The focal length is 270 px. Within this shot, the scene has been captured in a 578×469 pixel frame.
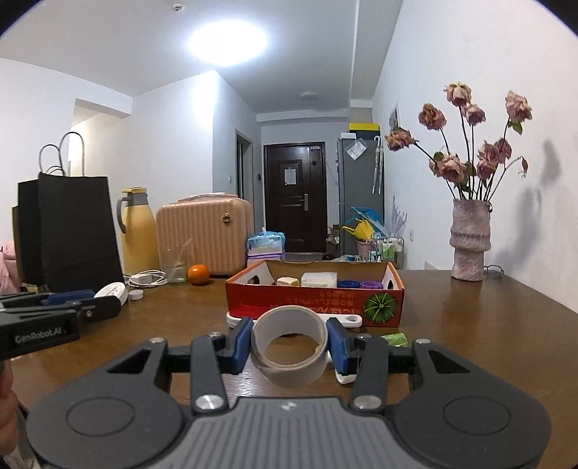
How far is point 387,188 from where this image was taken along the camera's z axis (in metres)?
2.90

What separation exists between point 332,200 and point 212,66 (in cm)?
317.3

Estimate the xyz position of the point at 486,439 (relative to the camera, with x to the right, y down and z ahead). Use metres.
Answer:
(0.041, 0.037, 0.035)

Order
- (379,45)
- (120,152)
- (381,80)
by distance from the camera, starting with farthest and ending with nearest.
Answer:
(120,152) → (381,80) → (379,45)

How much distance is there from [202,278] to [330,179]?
14.735ft

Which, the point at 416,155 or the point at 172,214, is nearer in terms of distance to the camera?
the point at 172,214

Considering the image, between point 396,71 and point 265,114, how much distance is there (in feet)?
10.47

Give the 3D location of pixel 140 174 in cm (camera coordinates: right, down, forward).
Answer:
(-198.3, -112.8, 301.6)

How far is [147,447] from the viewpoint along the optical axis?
3.7 centimetres

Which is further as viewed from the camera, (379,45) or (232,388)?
(379,45)

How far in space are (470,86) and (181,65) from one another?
119.86 inches

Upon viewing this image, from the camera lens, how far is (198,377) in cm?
6.8

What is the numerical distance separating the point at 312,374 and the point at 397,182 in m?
2.63

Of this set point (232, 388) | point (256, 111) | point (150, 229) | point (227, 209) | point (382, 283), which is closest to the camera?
point (232, 388)

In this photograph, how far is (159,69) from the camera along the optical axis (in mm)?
2336

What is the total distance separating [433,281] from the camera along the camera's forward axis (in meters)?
0.69

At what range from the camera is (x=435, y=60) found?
1.02 m

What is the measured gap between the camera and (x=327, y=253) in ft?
14.99

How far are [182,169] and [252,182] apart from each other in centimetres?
168.4

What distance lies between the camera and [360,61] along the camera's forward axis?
2.28 meters

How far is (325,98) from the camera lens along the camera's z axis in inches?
148.98

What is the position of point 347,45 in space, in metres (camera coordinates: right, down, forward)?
(0.605, -2.298, 2.149)

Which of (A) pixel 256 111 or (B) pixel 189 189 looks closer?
(B) pixel 189 189
